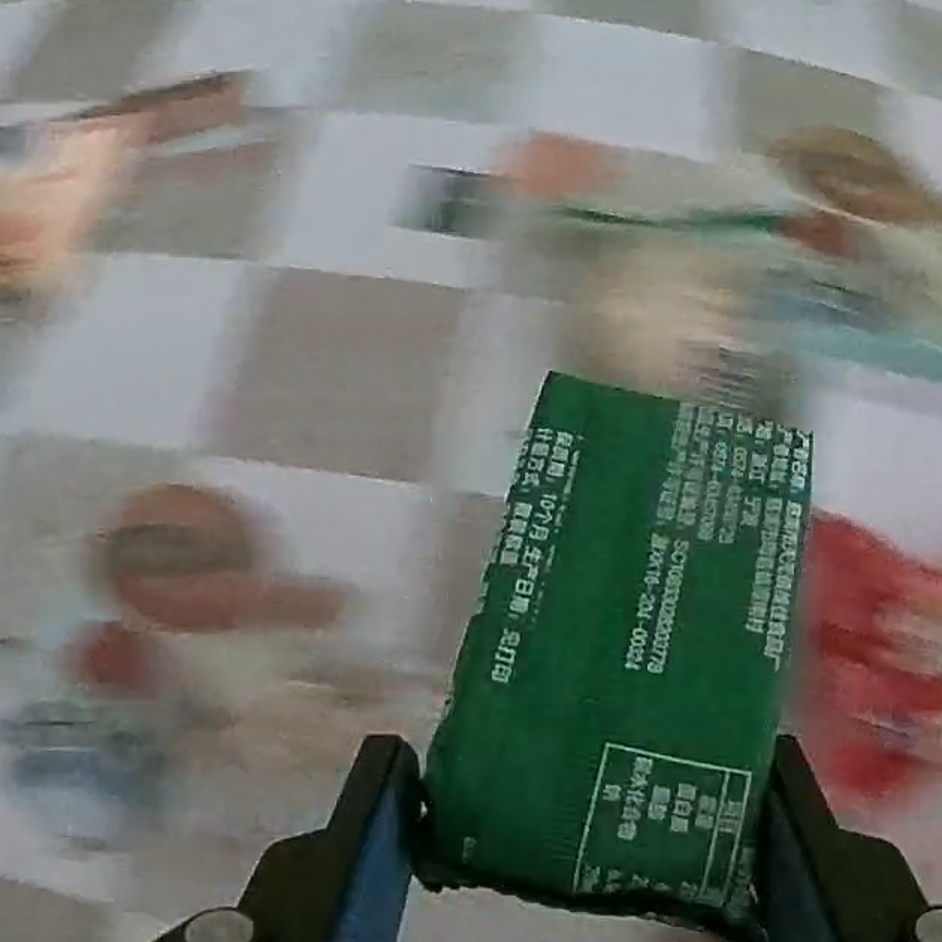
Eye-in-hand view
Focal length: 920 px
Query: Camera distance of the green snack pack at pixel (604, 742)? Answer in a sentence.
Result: Measured from the camera, the green snack pack at pixel (604, 742) is 11.2 centimetres away.
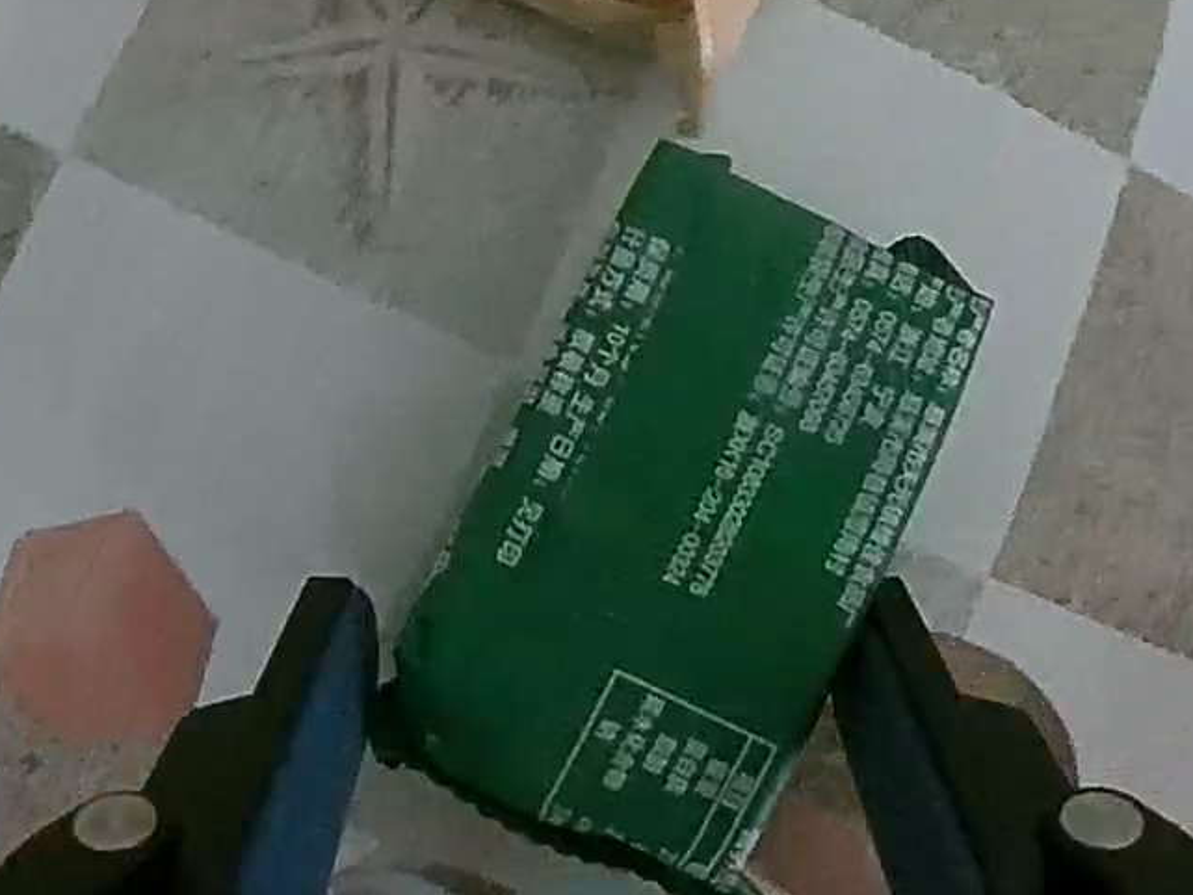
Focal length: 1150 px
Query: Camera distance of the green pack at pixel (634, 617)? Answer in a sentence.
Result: Measured from the camera, the green pack at pixel (634, 617) is 11.0 centimetres away.
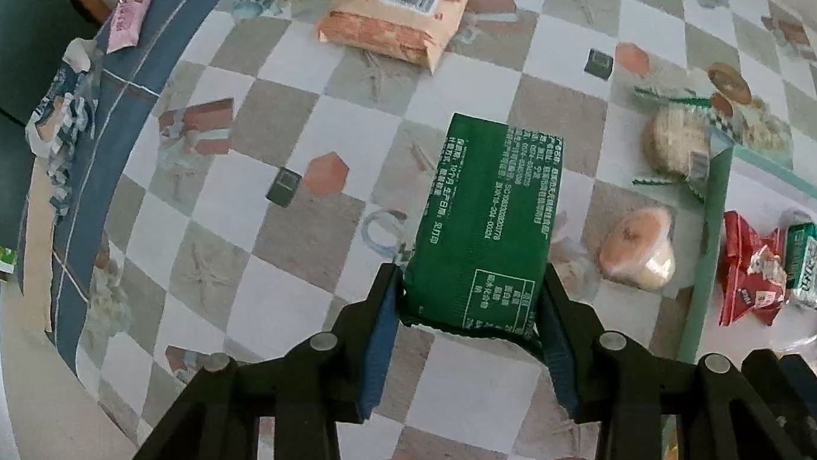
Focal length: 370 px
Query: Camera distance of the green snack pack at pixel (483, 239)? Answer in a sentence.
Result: Measured from the camera, the green snack pack at pixel (483, 239) is 11.3 centimetres away.
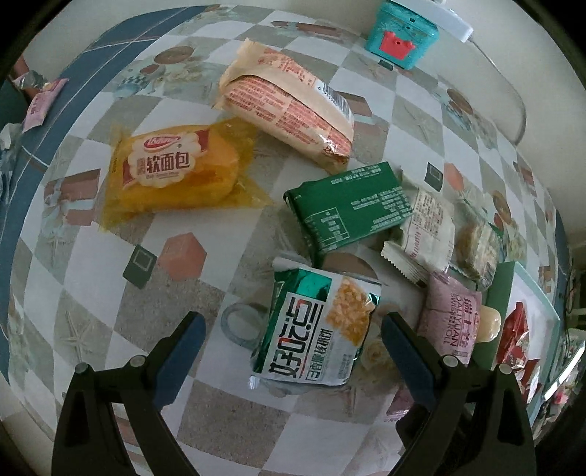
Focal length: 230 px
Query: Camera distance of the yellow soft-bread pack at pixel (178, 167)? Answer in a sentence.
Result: Measured from the camera, the yellow soft-bread pack at pixel (178, 167) is 9.9 centimetres away.
